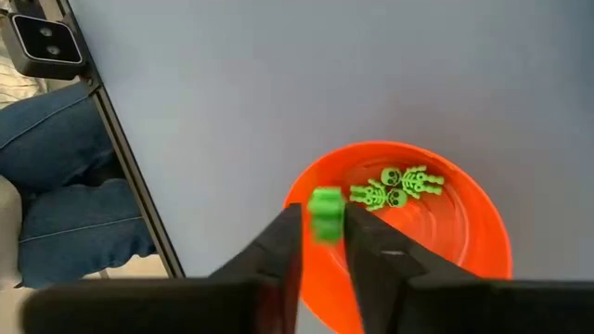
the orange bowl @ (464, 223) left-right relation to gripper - Right
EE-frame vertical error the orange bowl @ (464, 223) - Down 0.038m
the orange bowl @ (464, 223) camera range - 0.177m
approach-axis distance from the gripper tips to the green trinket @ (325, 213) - 0.006m
